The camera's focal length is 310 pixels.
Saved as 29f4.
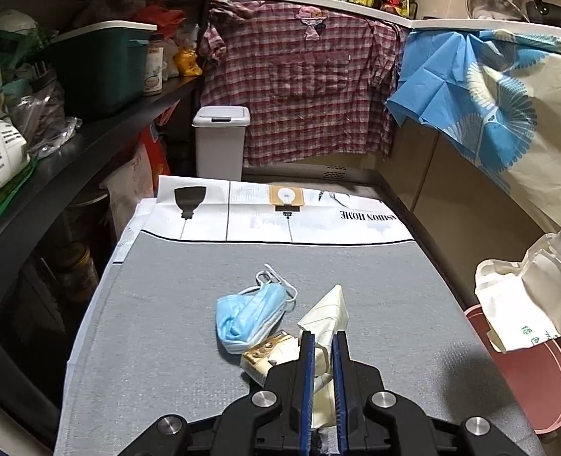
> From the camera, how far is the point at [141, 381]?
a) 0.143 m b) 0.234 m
b)
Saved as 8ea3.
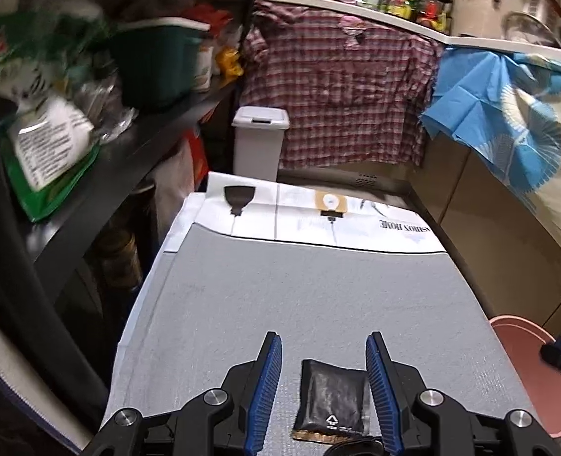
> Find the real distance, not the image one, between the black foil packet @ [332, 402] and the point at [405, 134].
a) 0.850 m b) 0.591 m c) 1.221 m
c)
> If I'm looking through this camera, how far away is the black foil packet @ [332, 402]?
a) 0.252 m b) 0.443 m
a)
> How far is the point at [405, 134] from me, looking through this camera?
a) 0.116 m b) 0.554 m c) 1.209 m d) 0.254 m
c)
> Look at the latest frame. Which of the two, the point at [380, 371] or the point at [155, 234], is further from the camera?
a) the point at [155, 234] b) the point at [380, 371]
a)
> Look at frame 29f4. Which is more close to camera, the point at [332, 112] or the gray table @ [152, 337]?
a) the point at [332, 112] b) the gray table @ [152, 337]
b)
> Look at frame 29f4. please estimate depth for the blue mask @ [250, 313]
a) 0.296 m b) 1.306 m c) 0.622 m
a)
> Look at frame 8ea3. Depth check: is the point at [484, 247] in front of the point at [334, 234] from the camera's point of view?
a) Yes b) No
b)
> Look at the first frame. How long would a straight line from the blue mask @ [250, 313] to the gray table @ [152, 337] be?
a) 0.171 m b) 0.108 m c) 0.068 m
b)
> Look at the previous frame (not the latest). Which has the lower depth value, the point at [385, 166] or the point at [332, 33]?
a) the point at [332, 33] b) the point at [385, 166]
a)
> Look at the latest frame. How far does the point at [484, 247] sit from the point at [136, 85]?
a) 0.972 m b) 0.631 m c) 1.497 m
a)
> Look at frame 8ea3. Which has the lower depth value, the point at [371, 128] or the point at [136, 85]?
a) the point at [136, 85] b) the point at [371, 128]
a)
